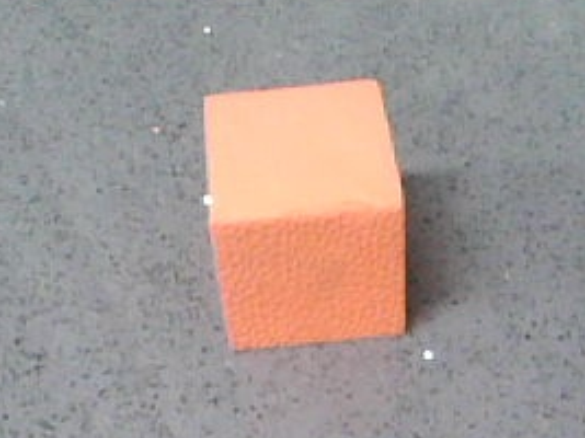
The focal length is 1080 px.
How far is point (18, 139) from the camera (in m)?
0.442
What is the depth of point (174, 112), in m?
0.449
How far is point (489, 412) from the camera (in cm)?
34.6
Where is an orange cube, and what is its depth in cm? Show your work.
Position in the image: (301, 158)
Edge pixels: (294, 88), (318, 339)
Apparent size = √((318 - 294)² + (339 - 88)²) = 252 px
Real size ≈ 8.3 cm
Depth = focal length × real size / apparent size = 1080 × 8.3 / 252 = 35.6 cm
